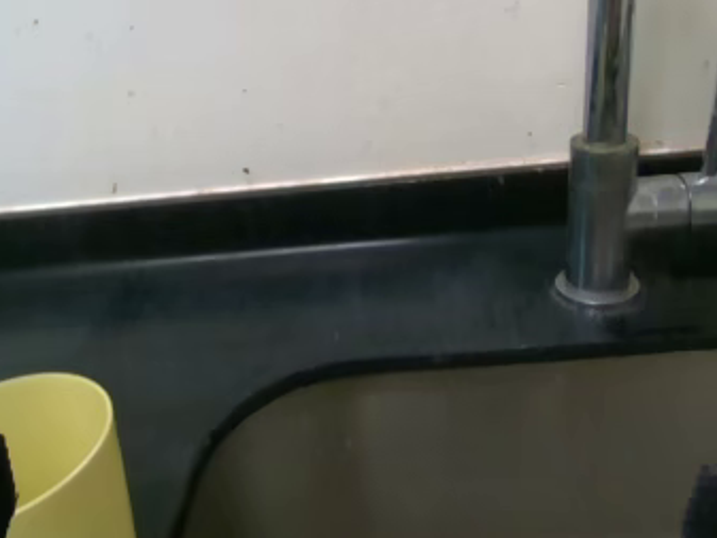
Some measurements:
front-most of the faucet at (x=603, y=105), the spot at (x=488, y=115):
the faucet at (x=603, y=105)
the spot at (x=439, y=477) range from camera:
17 inches
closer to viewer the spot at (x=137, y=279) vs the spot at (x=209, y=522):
the spot at (x=209, y=522)
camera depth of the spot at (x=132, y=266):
20 inches
